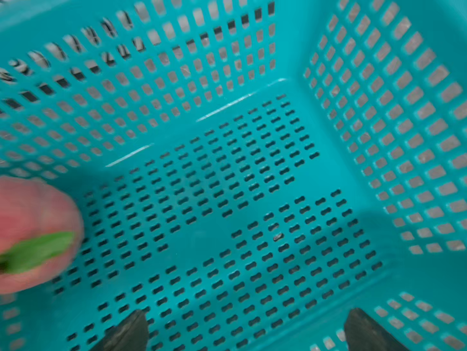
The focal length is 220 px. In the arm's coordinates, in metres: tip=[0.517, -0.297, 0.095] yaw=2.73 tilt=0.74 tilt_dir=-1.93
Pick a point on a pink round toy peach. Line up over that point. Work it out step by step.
Pink round toy peach: at (4, 235)
Going straight down, the gripper lands at: (250, 292)
Offset right in the image ≈ -0.151 m
Offset up in the image ≈ 0.038 m
Image right, in the arm's axes = (cos(yaw), sin(yaw)) = (cos(2.73), sin(2.73)) = (-0.916, 0.400)
Image up, in the arm's axes = (-sin(yaw), cos(yaw)) = (-0.400, -0.916)
Move = offset right × image right + offset up × image up = -0.151 × (-0.916, 0.400) + 0.038 × (-0.400, -0.916) = (0.123, -0.095) m
New position = tip + move = (0.517, -0.297) + (0.123, -0.095) = (0.640, -0.392) m
Distance to move = √(0.123² + (-0.095)²) = 0.155 m
Lined up already (within 0.02 m)? 0.155 ≥ 0.02, so no
